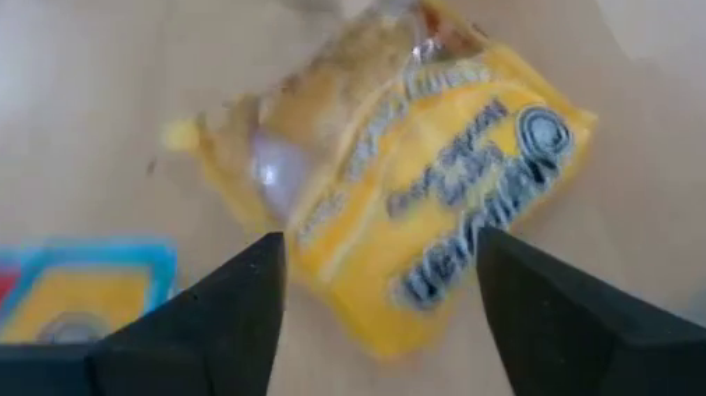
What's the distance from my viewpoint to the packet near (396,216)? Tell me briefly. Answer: Estimated at 6.0 inches.
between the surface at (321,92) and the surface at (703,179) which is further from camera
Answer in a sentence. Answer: The more distant is the surface at (703,179).
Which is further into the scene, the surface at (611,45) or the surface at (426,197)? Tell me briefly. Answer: The surface at (611,45).
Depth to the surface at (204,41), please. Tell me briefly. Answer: Maybe 9.0 inches.
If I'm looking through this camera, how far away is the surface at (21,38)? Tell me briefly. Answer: Roughly 8.9 inches.
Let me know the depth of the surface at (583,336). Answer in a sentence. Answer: The camera is 2.7 inches from the surface at (583,336).
